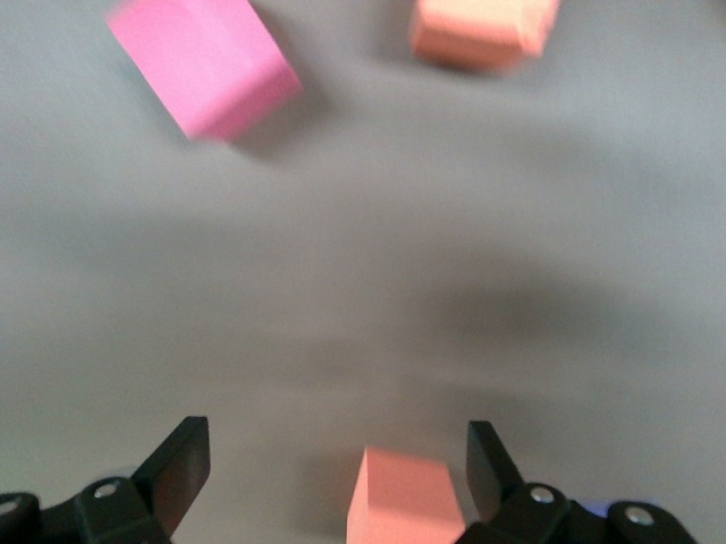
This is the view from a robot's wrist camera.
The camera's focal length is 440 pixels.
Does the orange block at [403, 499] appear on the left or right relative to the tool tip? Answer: Right
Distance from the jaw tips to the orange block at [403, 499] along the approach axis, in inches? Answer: 3.8 in
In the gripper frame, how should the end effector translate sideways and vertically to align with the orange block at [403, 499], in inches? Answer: Right by 1.3 in / down by 3.3 in
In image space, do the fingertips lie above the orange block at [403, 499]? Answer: Yes
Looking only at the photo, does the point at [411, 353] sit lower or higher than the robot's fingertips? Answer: Higher
